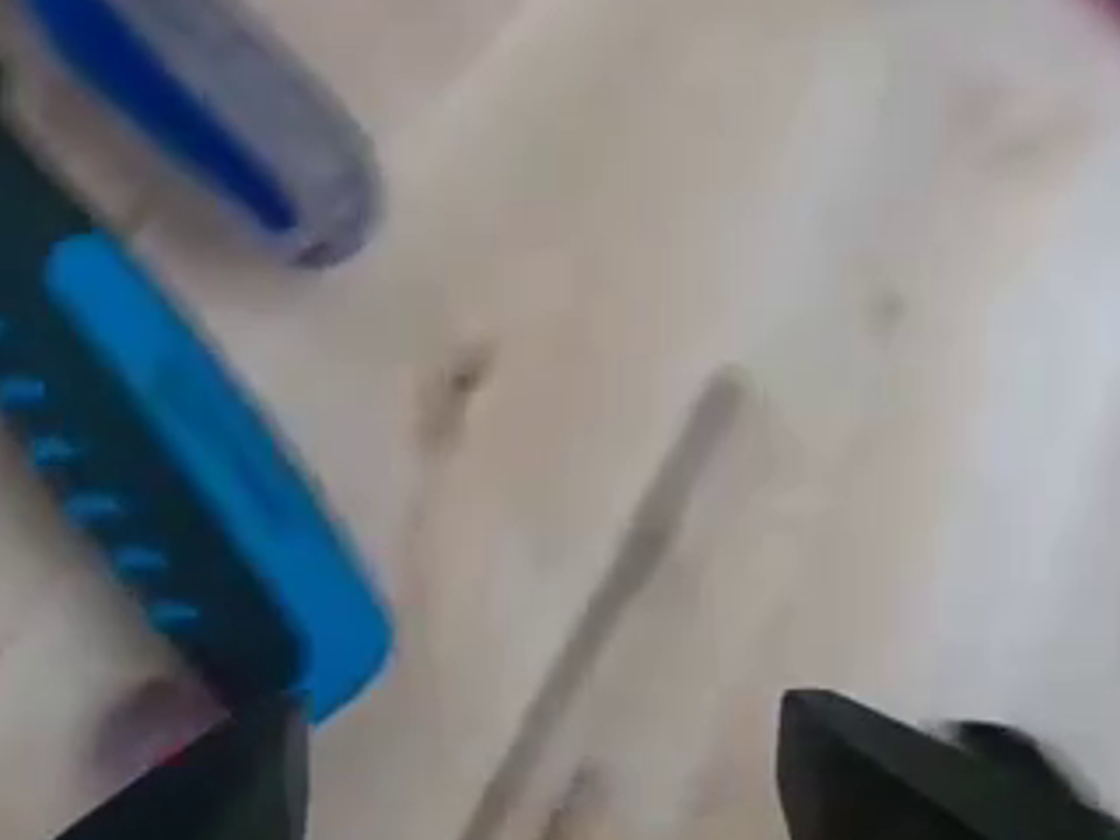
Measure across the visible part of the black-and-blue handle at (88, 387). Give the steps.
Real span ~ 3.0 cm
Edge pixels: (19, 439), (182, 318)
Apparent span = sqrt((182 - 19)**2 + (439 - 318)**2) = 203 px
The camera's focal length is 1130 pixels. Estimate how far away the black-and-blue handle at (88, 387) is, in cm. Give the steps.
Distance = focal length * real span / apparent span = 1130 * 3.0 / 203 = 16.7 cm
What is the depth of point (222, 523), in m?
0.168
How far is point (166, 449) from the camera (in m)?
0.165
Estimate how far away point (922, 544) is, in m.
0.301
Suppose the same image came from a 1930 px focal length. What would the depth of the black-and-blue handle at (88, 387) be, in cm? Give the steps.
Distance = focal length * real span / apparent span = 1930 * 3.0 / 203 = 28.5 cm
